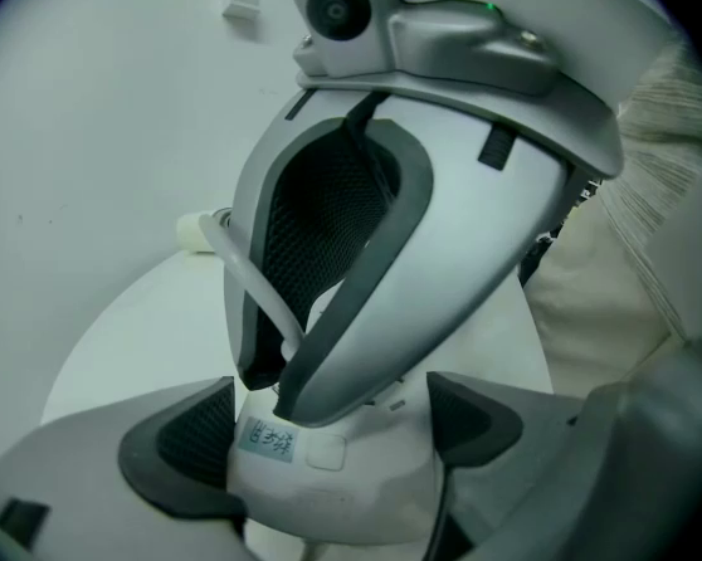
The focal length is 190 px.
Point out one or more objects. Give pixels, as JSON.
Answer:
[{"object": "white power strip", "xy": [322, 486]}]

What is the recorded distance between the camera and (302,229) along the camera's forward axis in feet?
0.312

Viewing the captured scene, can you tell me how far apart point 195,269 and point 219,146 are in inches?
11.59

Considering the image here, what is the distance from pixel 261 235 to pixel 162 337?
0.573 feet

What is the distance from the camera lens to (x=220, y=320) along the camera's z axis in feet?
0.513

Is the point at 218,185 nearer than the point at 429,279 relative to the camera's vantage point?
No

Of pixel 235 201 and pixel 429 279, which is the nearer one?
pixel 429 279

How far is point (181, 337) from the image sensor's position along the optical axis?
0.136 metres

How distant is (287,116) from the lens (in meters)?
0.077

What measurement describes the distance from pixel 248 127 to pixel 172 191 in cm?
23.4

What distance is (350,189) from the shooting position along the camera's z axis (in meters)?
0.099

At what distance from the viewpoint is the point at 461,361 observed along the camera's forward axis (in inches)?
4.72

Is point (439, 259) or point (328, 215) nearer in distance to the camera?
point (439, 259)

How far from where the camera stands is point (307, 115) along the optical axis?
0.071 m

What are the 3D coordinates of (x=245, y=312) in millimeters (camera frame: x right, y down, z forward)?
(-46, 14, 75)

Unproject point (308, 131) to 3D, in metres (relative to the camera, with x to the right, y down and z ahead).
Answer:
(-0.017, -0.066, 0.070)

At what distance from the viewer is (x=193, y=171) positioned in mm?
285

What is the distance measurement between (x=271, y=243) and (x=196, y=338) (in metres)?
0.136
